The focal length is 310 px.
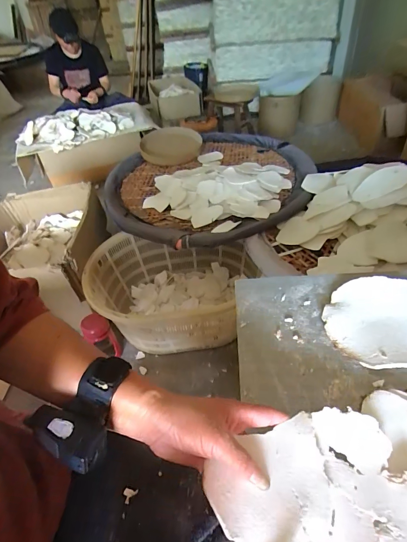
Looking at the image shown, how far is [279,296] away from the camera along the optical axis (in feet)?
1.611

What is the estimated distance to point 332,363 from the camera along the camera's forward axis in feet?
1.309

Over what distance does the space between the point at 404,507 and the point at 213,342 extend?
0.786 m

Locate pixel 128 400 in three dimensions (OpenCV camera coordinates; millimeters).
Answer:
(-69, 119, 285)

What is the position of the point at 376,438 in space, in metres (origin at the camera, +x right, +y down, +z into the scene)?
(0.174, 0.169, 0.311)

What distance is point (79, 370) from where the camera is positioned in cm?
30.3

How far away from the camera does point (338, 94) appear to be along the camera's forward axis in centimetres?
207.9

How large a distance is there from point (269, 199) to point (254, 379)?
0.844 meters

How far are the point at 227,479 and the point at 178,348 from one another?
768mm

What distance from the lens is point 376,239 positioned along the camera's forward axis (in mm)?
878

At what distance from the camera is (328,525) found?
0.850ft

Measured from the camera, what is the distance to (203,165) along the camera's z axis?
152.2 cm

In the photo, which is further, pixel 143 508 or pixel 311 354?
pixel 311 354

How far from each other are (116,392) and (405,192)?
0.927m

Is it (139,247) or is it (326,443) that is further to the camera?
(139,247)

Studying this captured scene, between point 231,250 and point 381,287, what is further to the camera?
point 231,250

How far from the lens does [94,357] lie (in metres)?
0.310

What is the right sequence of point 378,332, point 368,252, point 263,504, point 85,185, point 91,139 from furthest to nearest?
point 91,139 > point 85,185 > point 368,252 > point 378,332 > point 263,504

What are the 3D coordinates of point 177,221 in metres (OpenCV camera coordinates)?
(-0.096, -0.184, 1.147)

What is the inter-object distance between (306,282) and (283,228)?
557 millimetres

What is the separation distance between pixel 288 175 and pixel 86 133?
1.455 m

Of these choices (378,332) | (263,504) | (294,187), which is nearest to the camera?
(263,504)

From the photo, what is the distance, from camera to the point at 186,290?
121.1 cm
